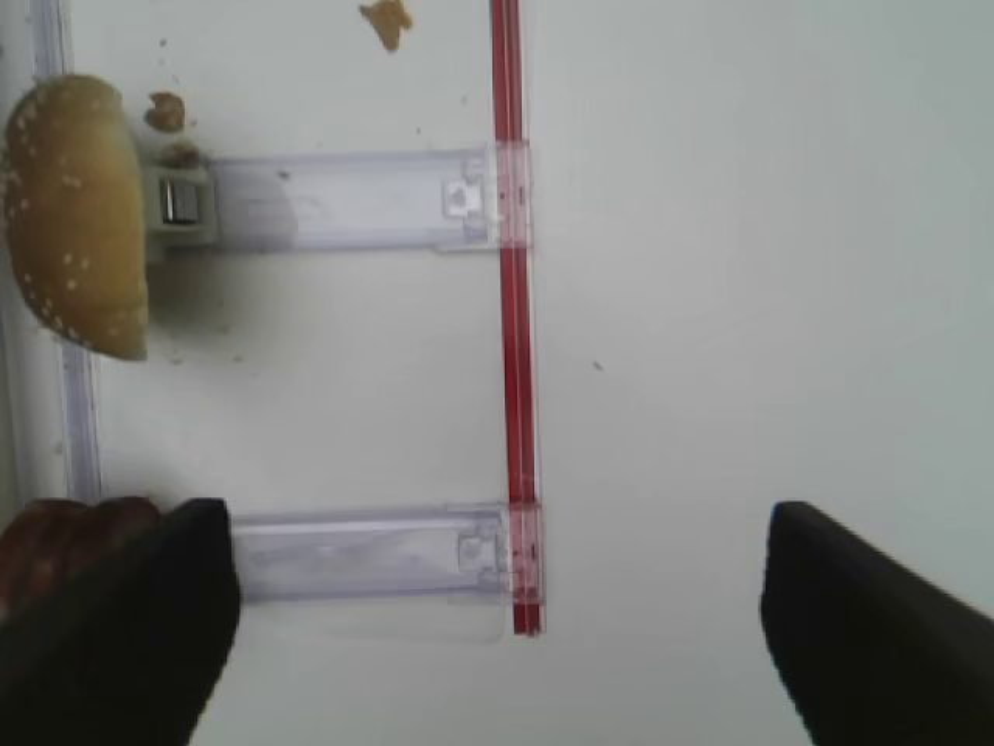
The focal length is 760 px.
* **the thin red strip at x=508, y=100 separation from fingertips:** 0.197 meters
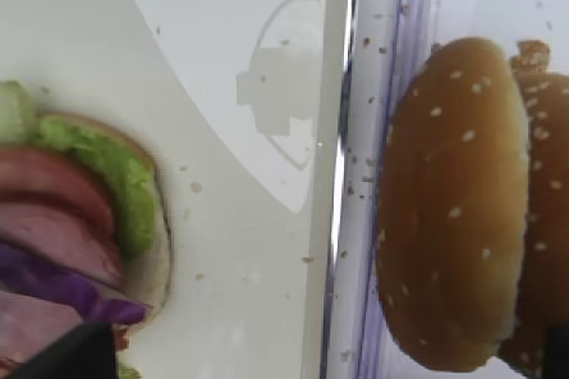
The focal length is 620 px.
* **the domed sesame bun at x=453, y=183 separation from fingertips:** 0.049 meters
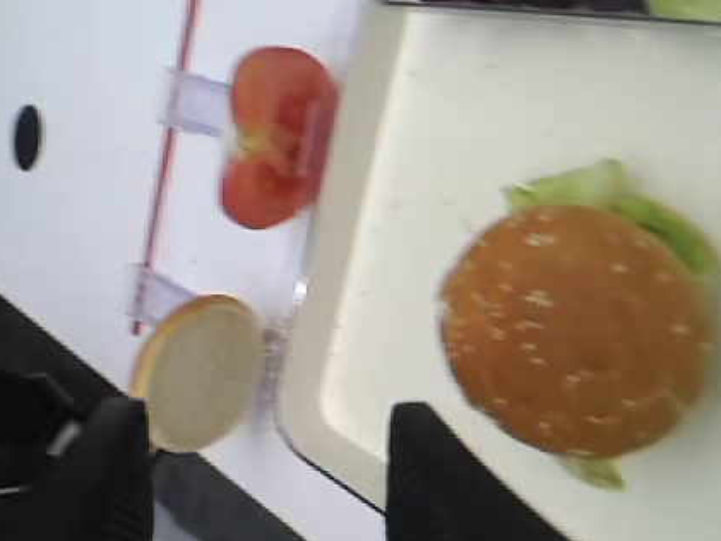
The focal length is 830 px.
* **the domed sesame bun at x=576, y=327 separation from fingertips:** 0.178 meters
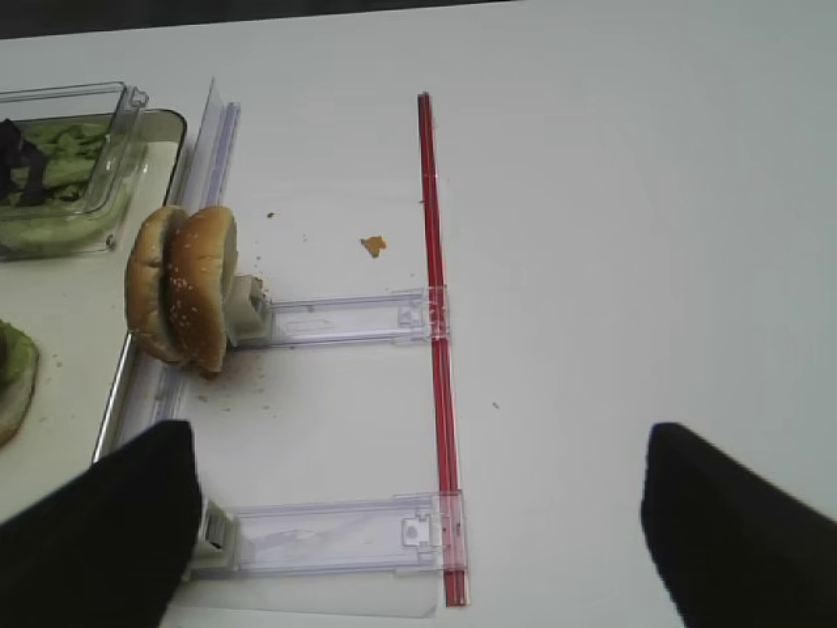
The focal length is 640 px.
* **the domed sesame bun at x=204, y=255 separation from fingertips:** 0.236 meters
